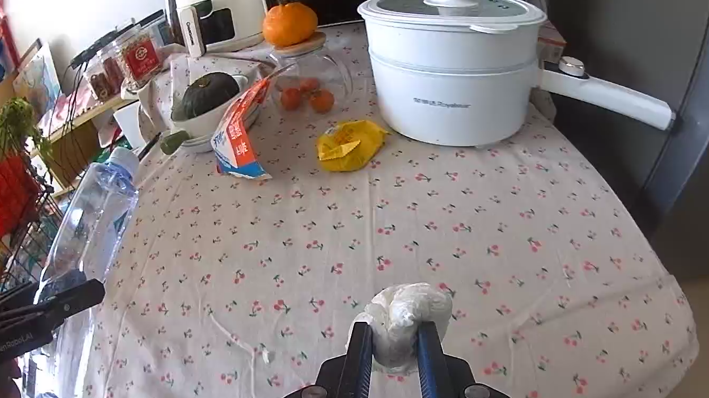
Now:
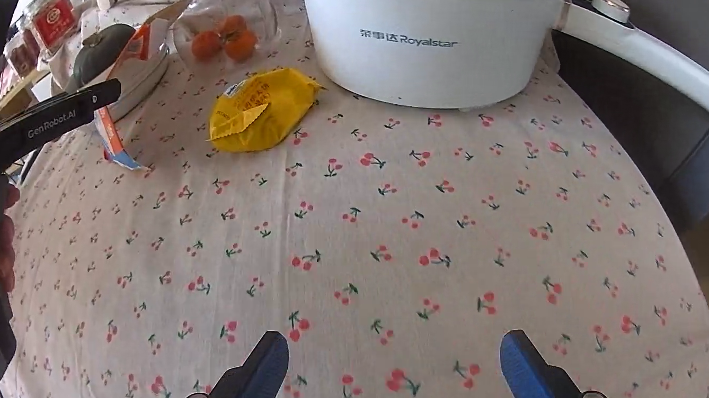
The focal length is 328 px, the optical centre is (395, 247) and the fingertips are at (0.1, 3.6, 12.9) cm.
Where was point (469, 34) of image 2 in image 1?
[477, 99]
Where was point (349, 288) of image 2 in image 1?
[413, 243]
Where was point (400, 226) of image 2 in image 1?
[442, 212]
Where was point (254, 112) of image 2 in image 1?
[350, 146]
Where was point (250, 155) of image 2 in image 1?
[343, 174]
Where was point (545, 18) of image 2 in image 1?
[526, 83]
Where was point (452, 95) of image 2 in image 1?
[470, 137]
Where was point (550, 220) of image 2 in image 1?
[533, 208]
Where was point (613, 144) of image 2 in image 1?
[582, 161]
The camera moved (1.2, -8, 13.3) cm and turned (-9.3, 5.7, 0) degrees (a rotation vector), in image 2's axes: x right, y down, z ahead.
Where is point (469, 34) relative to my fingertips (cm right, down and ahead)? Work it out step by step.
Same point in image 1: (477, 99)
Lens distortion: too large to triangulate
Depth ≈ 17.6 cm
Right of the camera ≈ 4.8 cm
Down from the camera ≈ -13.8 cm
From the fingertips = (right, down, depth) − fingertips = (4.8, -13.8, 17.6) − (0.1, 3.6, 12.9) = (4.7, -17.4, 4.7) cm
If I closed now, would that point be between the fingertips? no
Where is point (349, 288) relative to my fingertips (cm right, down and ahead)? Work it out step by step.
Same point in image 1: (413, 243)
Lens distortion: small
Without the rotation = (413, 243) rotated by (9.3, -5.7, 0) degrees = (380, 189)
Disparity in y = 189 − 288 = -99 px
Pixels from centre = 189 − 247 = -58 px
Depth = (focal length × move down − pixels from centre × move ahead) ÷ disparity = (328 × (-8) − (-58) × 13.3) ÷ (-99) = (-2624 − (-771.4)) ÷ (-99) = -1852.6 ÷ (-99) = 18.7 cm
Right of the camera = (x − centre x) × depth ÷ focal length = (349 − 395) × 18.7 ÷ 328 = -2.6 cm
Down from the camera = (y − centre y) × depth ÷ focal length = (288 − 247) × 18.7 ÷ 328 = 2.3 cm
From the fingertips = (right, down, depth) − fingertips = (-2.6, 2.3, 18.7) − (0.1, 3.6, 12.9) = (-2.7, -1.3, 5.8) cm
If I closed now, would that point be between the fingertips? no
